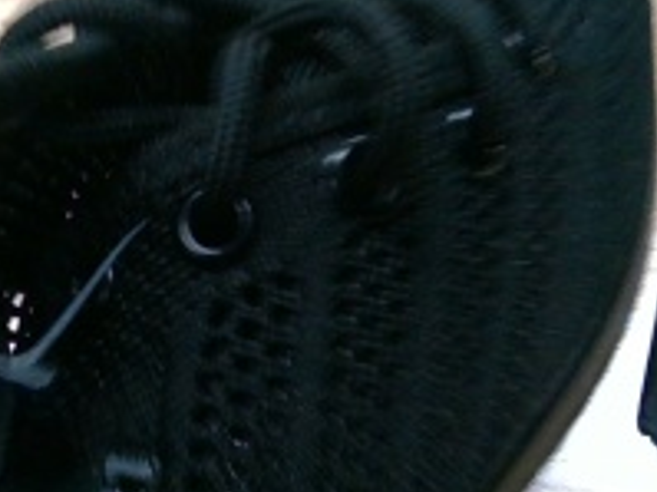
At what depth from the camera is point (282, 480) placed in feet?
0.291

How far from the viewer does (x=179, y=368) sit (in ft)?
0.296

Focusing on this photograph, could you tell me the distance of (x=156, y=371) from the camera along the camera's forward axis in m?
0.090

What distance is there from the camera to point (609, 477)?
0.143 metres

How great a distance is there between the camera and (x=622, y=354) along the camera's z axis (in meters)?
0.154
